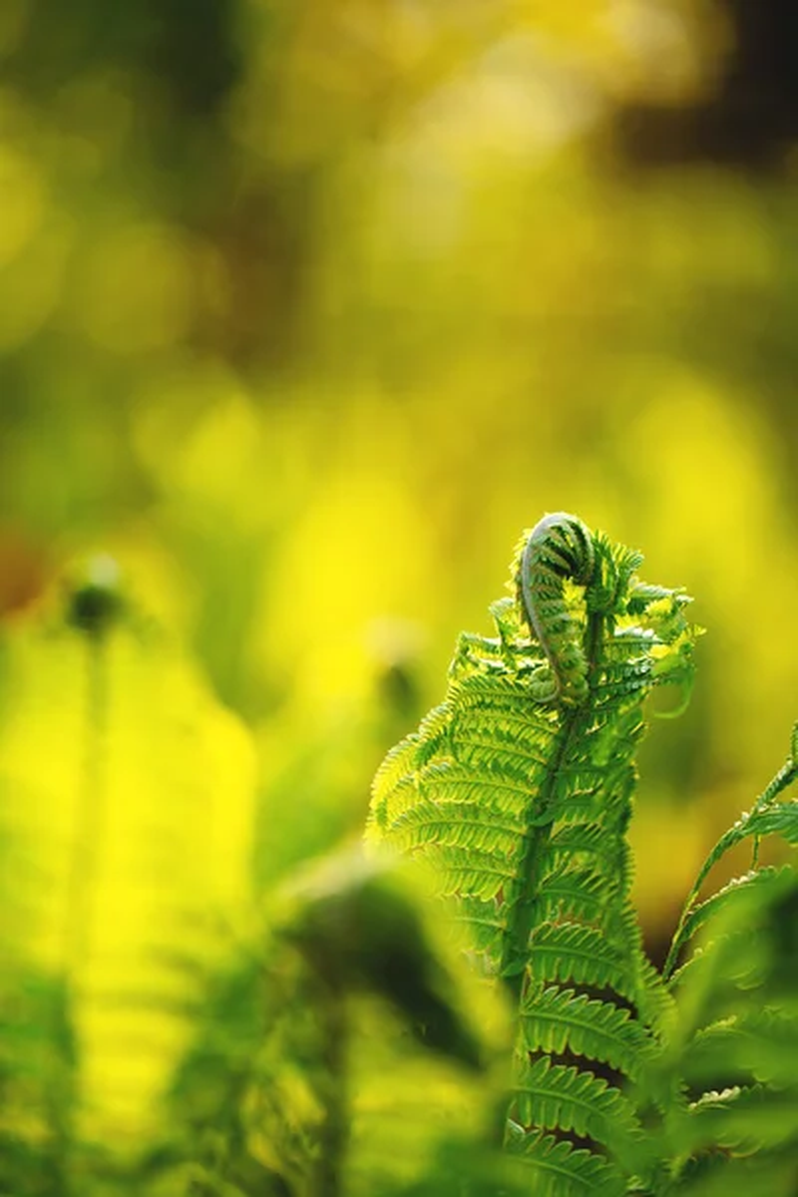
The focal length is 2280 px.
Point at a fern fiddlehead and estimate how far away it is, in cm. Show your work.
Position in the image: (549, 818)
Opposite edges: (543, 1172), (549, 519)
Size in pixels = sqrt((549 - 543)**2 + (1172 - 519)**2) = 653 px
Real size ~ 25.4 cm
Depth = focal length * real size / size in pixels = 2280 * 25.4 / 653 = 88.7 cm
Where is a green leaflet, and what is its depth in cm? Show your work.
Position in the image: (581, 1028)
Opposite edges: (521, 1008), (643, 1048)
Size in pixels = sqrt((643 - 521)**2 + (1048 - 1008)**2) = 128 px
Real size ~ 4.9 cm
Depth = focal length * real size / size in pixels = 2280 * 4.9 / 128 = 87.3 cm
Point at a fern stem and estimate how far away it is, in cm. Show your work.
Position in the image: (543, 834)
Opposite edges: (515, 998), (595, 615)
Size in pixels = sqrt((595 - 515)**2 + (998 - 615)**2) = 391 px
Real size ~ 15.2 cm
Depth = focal length * real size / size in pixels = 2280 * 15.2 / 391 = 88.6 cm
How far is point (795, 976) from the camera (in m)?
0.823
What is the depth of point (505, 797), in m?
0.899
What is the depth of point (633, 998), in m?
0.859
